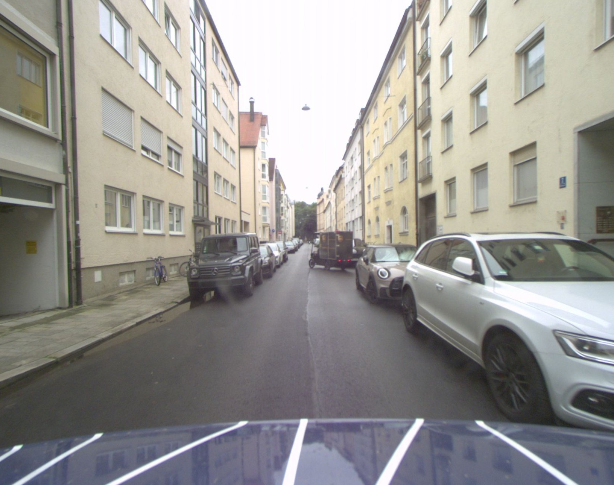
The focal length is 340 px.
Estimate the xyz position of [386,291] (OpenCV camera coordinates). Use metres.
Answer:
(1.76, 1.08, 7.58)

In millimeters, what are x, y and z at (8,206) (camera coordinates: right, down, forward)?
(-5742, -696, 6545)

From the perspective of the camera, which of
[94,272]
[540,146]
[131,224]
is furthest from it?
[131,224]

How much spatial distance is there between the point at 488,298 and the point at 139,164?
38.4ft

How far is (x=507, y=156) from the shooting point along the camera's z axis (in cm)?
1012

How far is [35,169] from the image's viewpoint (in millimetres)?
7251

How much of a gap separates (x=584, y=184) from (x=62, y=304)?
1171 centimetres

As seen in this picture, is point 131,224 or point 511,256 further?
point 131,224

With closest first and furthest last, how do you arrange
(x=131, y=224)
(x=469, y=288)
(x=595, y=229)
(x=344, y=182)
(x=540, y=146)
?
(x=469, y=288)
(x=595, y=229)
(x=540, y=146)
(x=131, y=224)
(x=344, y=182)

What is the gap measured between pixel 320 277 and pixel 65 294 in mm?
9470

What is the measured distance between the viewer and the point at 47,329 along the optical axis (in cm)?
675

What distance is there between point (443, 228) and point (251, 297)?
30.2ft

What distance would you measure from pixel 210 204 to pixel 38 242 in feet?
41.0

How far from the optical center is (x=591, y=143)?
726 cm

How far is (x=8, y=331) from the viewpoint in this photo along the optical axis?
6489 millimetres

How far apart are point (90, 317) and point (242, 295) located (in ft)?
12.3

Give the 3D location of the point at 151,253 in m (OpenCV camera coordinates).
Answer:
(-5.67, 0.40, 12.40)

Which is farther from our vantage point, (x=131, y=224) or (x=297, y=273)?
(x=297, y=273)

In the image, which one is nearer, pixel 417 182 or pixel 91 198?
pixel 91 198

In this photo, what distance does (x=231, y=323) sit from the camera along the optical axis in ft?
24.3

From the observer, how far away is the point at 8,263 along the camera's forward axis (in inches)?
308

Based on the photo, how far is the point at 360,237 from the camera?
38.8 meters

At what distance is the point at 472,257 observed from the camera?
3.90 m
